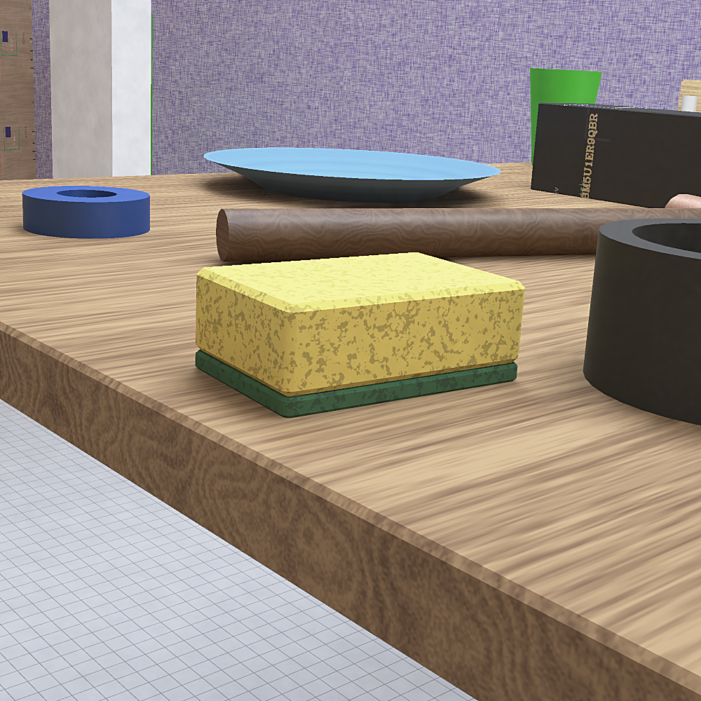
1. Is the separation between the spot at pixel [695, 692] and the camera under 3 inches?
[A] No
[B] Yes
[A]
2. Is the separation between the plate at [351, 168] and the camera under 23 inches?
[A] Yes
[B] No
[B]
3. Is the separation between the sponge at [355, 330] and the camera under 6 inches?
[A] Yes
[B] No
[B]
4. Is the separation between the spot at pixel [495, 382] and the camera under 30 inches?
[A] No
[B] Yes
[B]
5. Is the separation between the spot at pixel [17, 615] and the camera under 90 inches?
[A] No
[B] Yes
[B]
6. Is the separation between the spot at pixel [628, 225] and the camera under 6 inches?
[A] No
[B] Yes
[A]
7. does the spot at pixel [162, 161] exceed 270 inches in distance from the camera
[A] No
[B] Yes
[A]
